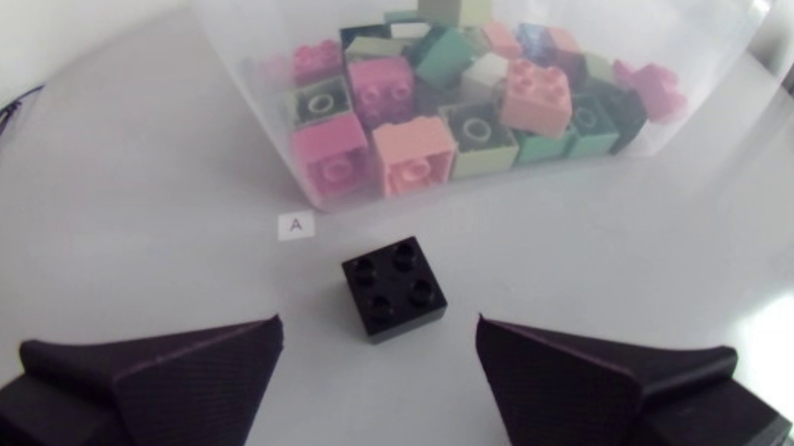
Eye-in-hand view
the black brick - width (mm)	32
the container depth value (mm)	91
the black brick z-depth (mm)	127
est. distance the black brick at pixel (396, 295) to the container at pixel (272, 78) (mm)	85
